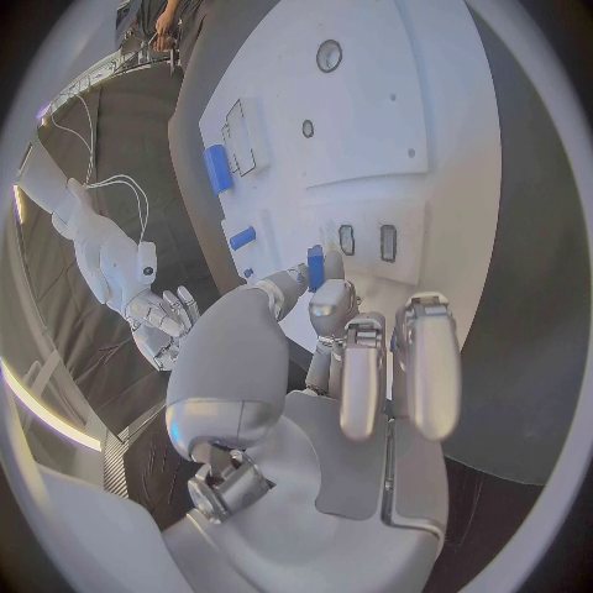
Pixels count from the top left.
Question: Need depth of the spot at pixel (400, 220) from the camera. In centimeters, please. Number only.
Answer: 9.9

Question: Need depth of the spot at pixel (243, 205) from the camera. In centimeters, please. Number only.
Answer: 23.9

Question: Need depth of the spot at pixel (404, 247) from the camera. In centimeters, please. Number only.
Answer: 10.5

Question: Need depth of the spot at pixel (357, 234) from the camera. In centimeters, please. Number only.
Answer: 12.8

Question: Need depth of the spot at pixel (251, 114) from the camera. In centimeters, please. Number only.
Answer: 13.2

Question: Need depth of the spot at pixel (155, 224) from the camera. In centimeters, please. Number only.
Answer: 72.1

